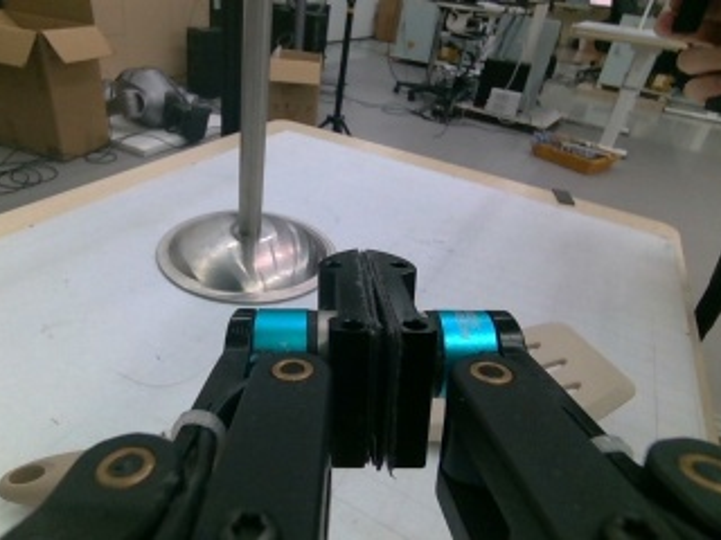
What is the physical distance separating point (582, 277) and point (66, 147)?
2120 mm

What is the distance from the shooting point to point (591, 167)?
2801 mm

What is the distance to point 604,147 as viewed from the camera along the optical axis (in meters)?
3.130

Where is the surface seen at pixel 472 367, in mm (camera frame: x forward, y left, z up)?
(67, -15, -13)

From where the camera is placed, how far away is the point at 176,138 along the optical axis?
2.237 metres

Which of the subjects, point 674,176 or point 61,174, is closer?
point 61,174

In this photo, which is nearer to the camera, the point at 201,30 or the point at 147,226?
the point at 147,226

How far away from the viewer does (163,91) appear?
7.536 ft

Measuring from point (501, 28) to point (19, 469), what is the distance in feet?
13.245

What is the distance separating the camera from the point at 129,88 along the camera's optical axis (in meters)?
2.248

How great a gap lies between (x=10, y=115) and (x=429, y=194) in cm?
212.8

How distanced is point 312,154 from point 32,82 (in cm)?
179.3

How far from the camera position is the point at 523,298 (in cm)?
41.1

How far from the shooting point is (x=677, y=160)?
330.2cm

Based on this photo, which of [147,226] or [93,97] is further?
[93,97]

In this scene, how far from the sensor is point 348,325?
7.4 cm

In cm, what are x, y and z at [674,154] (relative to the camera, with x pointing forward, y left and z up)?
(344.3, -208.1, 77.4)
